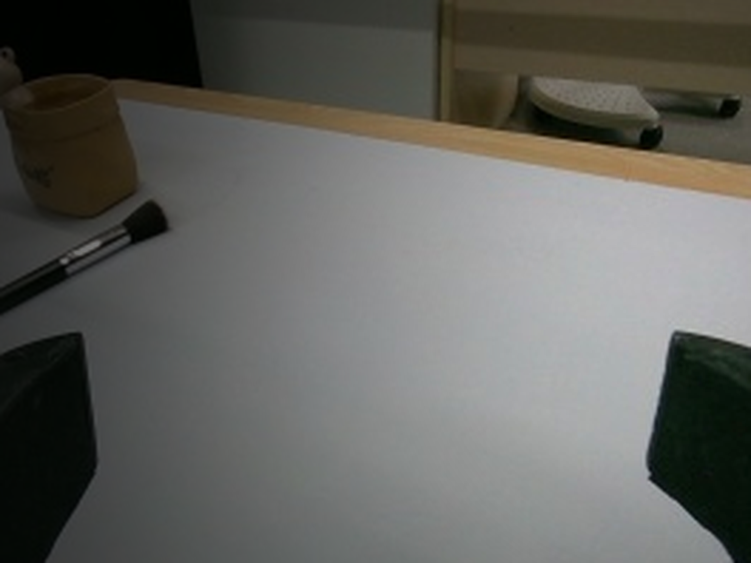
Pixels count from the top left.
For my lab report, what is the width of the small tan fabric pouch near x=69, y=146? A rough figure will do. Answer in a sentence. From the image, the width of the small tan fabric pouch near x=69, y=146 is estimated at 3 inches.
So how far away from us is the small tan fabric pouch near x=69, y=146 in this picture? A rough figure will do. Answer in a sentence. The distance between the lens and the small tan fabric pouch near x=69, y=146 is 16 inches.
